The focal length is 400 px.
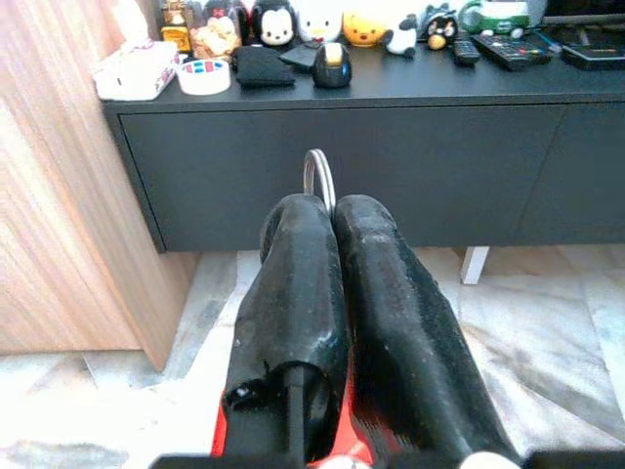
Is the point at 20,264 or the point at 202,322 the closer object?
the point at 20,264

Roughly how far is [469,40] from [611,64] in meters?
0.279

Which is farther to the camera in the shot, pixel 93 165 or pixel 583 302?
pixel 583 302

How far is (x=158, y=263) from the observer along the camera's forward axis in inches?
35.31

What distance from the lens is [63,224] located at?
2.056ft

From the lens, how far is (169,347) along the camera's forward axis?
944 mm

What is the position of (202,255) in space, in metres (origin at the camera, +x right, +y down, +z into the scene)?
(-0.322, 0.088, 1.221)

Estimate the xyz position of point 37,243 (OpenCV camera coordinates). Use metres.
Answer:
(-0.448, 0.028, 0.656)

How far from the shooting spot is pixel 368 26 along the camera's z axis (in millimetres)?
877

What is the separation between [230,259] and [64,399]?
0.533 meters

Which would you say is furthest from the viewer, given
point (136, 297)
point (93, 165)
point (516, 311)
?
point (516, 311)

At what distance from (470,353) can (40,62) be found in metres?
0.675

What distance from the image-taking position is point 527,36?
2.933ft

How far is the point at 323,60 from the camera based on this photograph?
693 millimetres

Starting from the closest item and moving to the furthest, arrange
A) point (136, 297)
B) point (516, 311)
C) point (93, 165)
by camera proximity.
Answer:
point (93, 165) < point (136, 297) < point (516, 311)

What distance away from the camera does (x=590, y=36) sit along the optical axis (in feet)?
2.735

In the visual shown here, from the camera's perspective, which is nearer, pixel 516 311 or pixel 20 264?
pixel 20 264

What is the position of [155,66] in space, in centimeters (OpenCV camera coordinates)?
(-26.1, -27.8, 68.2)

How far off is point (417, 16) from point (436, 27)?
0.115m

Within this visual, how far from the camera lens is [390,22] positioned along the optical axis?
0.860 meters

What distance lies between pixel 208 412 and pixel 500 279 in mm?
829

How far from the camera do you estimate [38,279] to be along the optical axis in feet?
2.342

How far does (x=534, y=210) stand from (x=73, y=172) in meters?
0.872
